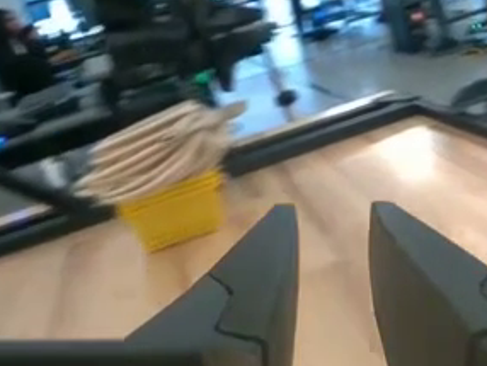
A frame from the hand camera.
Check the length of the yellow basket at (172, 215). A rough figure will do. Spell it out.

Ten centimetres.

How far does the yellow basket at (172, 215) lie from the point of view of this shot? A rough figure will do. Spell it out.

Sixty-one centimetres.

